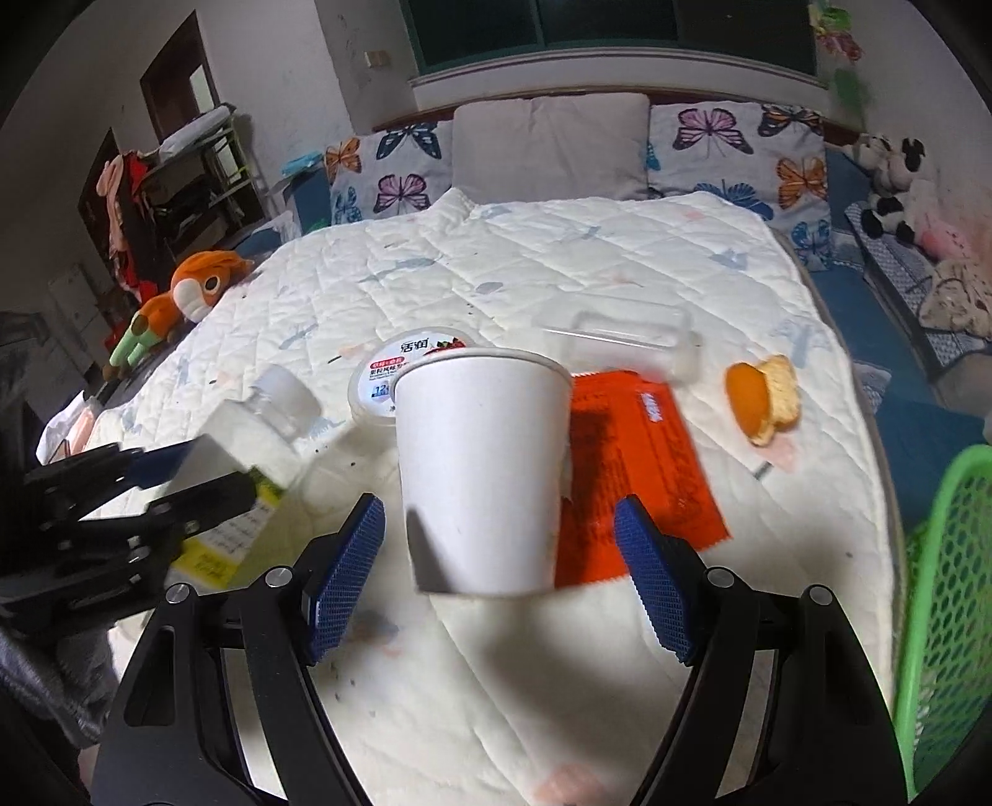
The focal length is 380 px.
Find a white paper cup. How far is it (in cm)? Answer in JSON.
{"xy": [480, 415], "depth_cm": 12.9}
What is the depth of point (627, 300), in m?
0.27
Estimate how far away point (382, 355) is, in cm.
24.9
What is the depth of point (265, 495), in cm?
14.6
